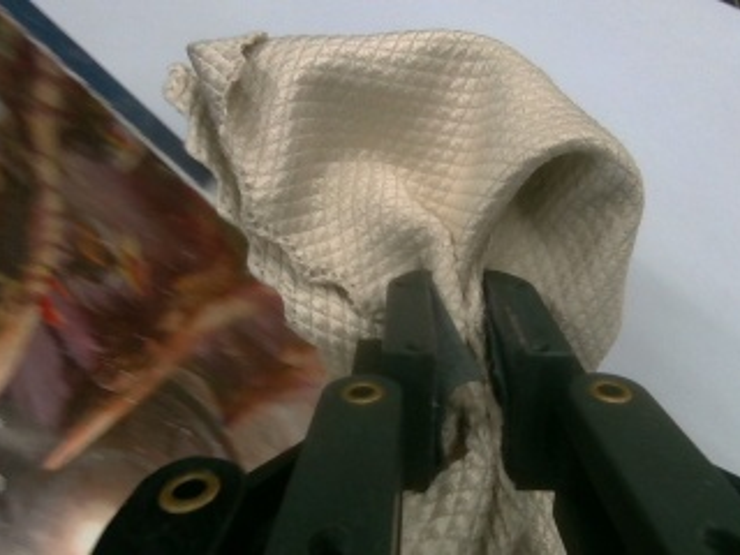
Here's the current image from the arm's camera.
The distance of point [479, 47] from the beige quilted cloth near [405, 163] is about 0.028 meters.
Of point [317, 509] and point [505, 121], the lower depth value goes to point [317, 509].
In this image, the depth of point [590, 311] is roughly 0.101 meters.
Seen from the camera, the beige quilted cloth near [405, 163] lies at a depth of 0.112 meters.
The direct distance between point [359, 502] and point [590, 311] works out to 0.071 meters.
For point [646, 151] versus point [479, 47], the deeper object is point [646, 151].
